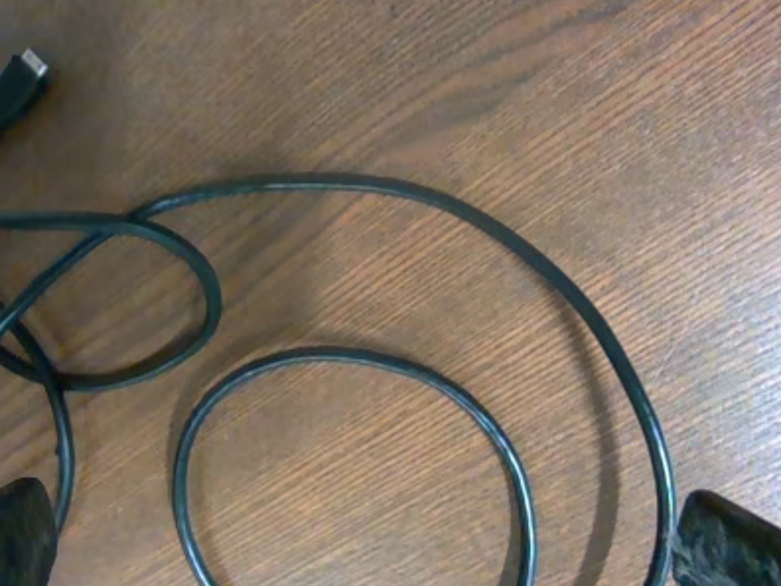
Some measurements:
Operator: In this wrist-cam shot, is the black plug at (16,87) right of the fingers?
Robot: no
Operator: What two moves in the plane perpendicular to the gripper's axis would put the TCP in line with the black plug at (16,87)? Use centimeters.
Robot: left 14.4 cm, up 4.0 cm
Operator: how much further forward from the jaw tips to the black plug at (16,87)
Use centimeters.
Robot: 19.5 cm
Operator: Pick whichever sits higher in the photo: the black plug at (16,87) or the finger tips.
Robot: the black plug at (16,87)
